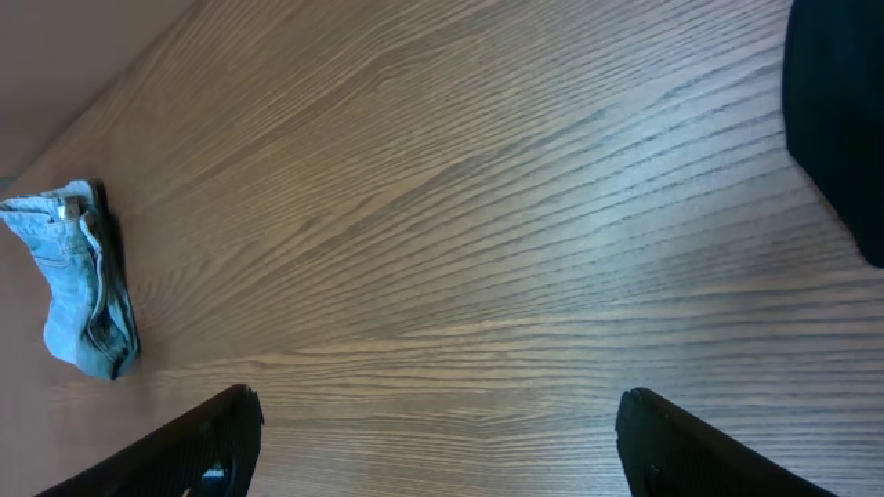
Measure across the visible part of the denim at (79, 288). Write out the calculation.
Actual span ≈ 25.9 cm
Edges: (45, 192), (111, 378)
Span in pixels = √((111 − 45)² + (378 − 192)²) = 197 px
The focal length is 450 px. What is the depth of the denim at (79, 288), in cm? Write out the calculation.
Depth = focal length × actual span / span in pixels = 450 × 25.9 / 197 = 59.2 cm
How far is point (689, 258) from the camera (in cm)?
26.2
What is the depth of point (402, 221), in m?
0.365
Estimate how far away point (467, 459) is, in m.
0.366
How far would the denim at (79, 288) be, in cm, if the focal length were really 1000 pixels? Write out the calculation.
Depth = focal length × actual span / span in pixels = 1000 × 25.9 / 197 = 131.5 cm
